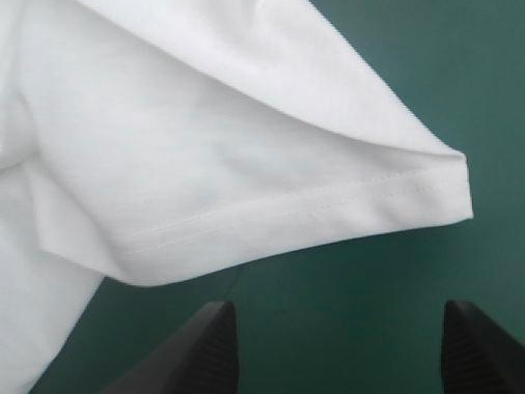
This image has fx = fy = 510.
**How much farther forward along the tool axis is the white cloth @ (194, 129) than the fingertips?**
Roughly 7.7 cm ahead of the tips.

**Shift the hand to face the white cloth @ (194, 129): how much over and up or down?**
Shift it 5.0 cm to the left and 3.4 cm up.

